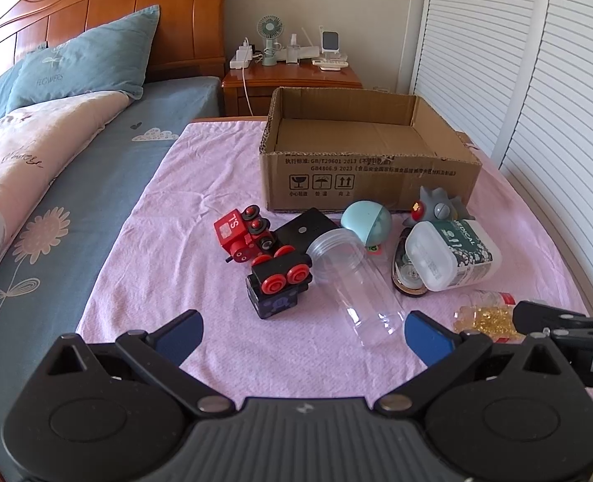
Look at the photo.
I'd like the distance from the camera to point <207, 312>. around 26 centimetres
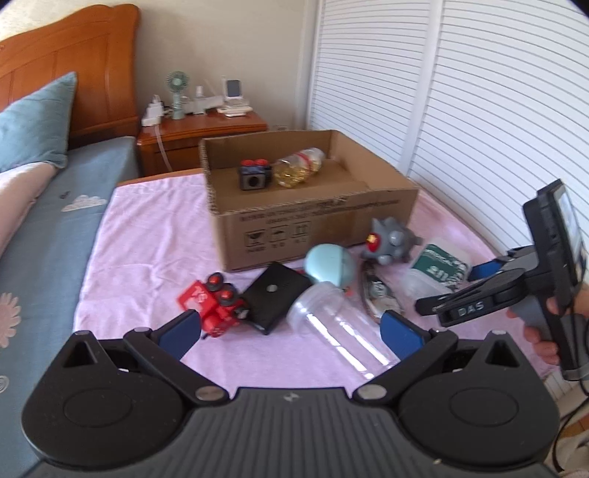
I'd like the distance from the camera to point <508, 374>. around 5 centimetres
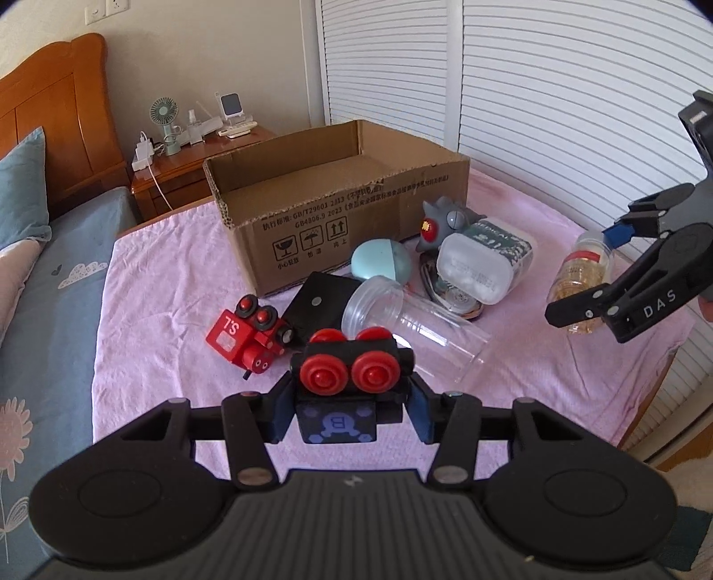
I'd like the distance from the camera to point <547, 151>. around 51 centimetres
